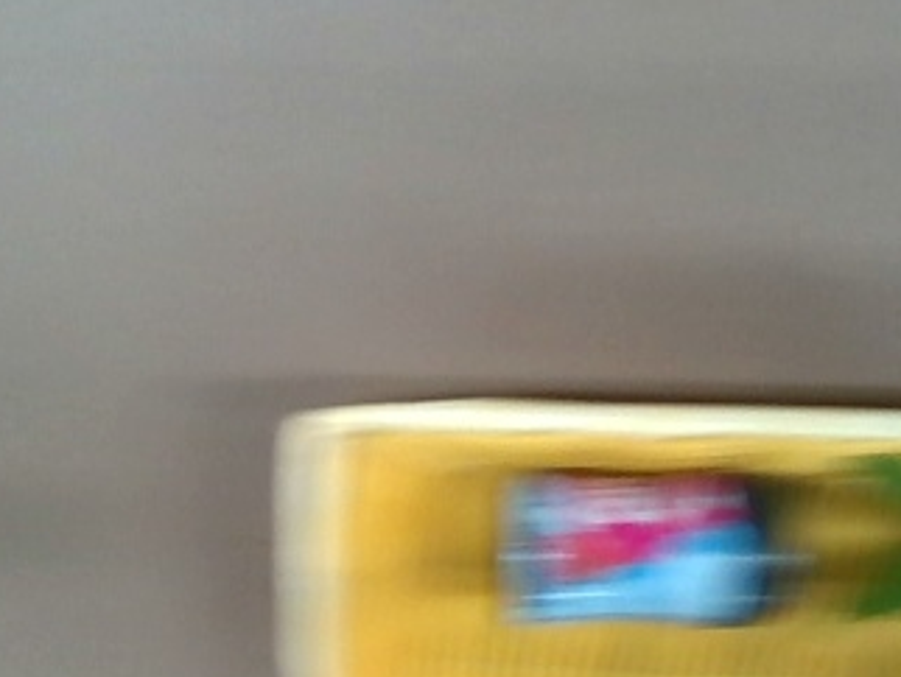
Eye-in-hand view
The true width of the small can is 0.042 m.
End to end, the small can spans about 0.077 m.
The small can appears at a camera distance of 0.312 m.
